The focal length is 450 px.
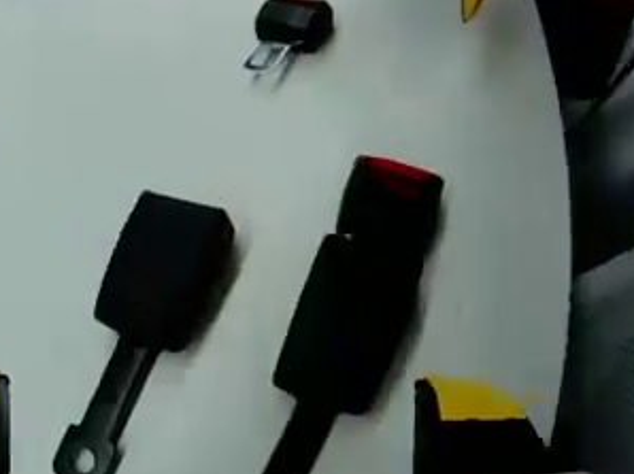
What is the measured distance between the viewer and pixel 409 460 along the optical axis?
18.9cm

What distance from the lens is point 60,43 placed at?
1.086 feet

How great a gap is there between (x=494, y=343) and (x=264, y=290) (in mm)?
122

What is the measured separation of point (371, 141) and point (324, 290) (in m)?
0.116

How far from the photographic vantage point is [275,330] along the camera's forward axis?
21.8 cm

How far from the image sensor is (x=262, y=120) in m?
0.282

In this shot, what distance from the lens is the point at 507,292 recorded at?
0.227 meters

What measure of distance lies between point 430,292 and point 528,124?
14.4 centimetres

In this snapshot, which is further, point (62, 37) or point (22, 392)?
point (62, 37)

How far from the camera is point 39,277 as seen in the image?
225mm

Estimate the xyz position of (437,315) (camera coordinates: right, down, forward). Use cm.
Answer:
(6.2, 4.1, 22.2)

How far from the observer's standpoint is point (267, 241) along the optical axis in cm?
24.1

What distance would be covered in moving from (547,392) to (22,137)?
1.241 ft

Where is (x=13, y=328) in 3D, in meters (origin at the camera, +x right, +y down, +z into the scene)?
(-0.165, 0.059, 0.209)

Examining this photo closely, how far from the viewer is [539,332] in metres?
0.216

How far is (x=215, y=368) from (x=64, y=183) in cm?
15.8

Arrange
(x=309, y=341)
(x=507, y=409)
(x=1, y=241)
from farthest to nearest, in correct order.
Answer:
(x=1, y=241), (x=309, y=341), (x=507, y=409)

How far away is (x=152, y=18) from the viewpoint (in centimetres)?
34.2

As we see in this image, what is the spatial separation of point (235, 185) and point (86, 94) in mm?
153

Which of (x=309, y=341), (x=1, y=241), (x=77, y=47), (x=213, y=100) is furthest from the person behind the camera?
(x=77, y=47)

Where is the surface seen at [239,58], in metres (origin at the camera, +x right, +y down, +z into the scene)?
(-0.055, -0.132, 0.312)

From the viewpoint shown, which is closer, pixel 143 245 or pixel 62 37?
pixel 143 245
